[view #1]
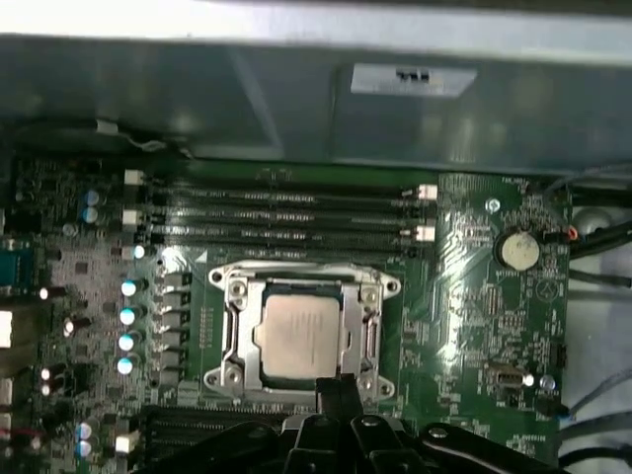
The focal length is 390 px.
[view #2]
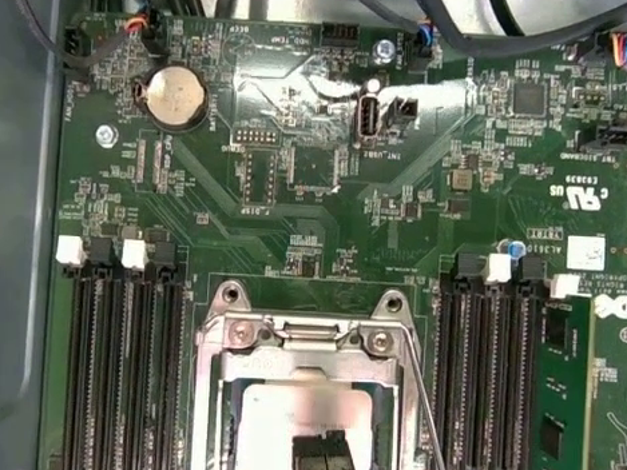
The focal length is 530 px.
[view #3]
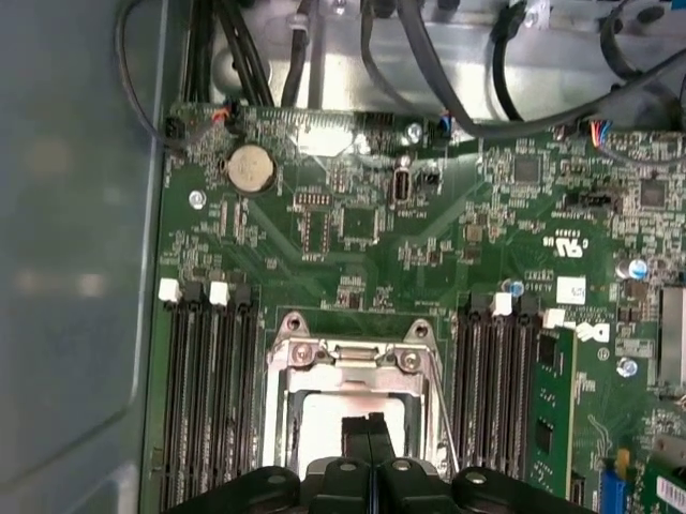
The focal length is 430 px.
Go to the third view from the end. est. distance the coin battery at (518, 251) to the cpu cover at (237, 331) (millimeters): 154
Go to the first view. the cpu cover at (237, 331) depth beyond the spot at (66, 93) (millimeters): 80
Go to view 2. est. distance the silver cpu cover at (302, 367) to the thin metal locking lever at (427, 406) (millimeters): 45
